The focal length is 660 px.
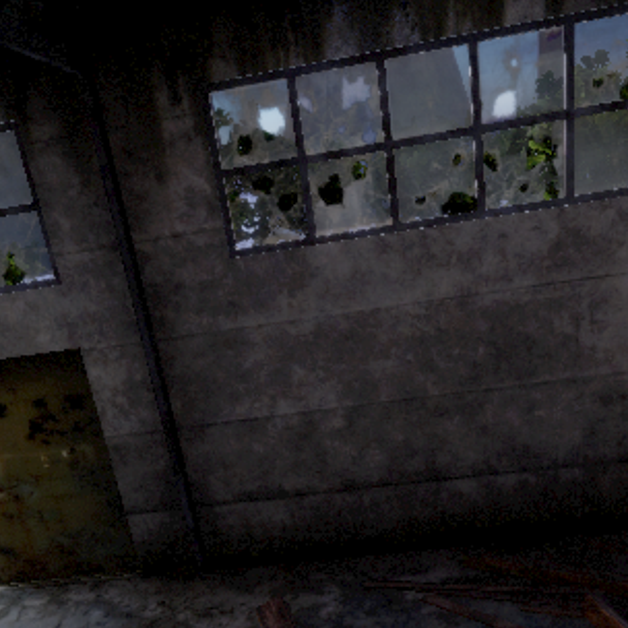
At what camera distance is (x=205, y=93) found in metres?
8.95

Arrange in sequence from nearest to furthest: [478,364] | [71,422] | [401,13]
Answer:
[401,13] → [478,364] → [71,422]

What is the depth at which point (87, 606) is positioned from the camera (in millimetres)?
9561

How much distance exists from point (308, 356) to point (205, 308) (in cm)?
158

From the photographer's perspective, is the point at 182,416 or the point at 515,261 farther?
the point at 182,416

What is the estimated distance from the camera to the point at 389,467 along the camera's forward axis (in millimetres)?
9646

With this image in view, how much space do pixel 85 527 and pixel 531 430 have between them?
23.5ft

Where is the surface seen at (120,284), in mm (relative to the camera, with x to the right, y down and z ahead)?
(-2689, -341, 9348)

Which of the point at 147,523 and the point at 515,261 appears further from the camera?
the point at 147,523

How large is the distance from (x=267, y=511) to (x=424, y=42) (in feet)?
21.7

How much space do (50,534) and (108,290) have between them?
4.31 m

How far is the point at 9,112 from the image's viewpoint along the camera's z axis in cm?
904

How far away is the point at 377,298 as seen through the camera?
363 inches

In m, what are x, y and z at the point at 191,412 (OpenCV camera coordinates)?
(-1.83, 1.49, 9.63)

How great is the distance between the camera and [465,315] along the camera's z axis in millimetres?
9206

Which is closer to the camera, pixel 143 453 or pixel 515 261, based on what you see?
pixel 515 261

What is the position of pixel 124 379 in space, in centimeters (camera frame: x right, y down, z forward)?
(-277, 100, 959)

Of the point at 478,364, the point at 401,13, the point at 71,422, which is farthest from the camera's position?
the point at 71,422

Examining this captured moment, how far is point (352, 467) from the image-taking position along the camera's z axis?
9668mm

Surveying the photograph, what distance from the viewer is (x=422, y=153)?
1053 inches

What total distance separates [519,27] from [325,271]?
3584 millimetres

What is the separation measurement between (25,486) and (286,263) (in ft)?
18.2

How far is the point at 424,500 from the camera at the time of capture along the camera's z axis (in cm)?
971
